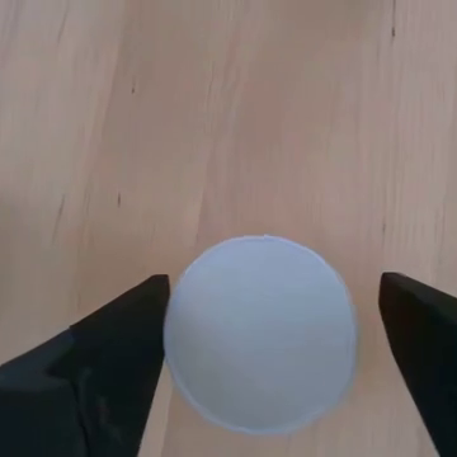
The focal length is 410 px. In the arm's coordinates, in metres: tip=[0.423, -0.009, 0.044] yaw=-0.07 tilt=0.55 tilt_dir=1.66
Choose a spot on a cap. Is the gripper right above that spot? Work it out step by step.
Cap: pixel (259, 333)
Where the gripper would land: (283, 298)
Error right in the image ≈ -0.005 m
Error up in the image ≈ -0.007 m
Image right, in the arm's axes = (cos(yaw), sin(yaw)) = (cos(-0.07), sin(-0.07)) = (0.998, -0.070)
Image up, in the arm's axes = (-sin(yaw), cos(yaw)) = (0.070, 0.998)
Move = error right · image right + error up · image up = -0.005 · (0.998, -0.070) + (-0.007) · (0.070, 0.998) = (-0.005, -0.007) m
Goal = tip + move = (0.423, -0.009) + (-0.005, -0.007) = (0.418, -0.016) m
Length of the move = √((-0.005)² + (-0.007)²) = 0.009 m
Lined up (within 0.02 m)? 0.009 < 0.02, so yes
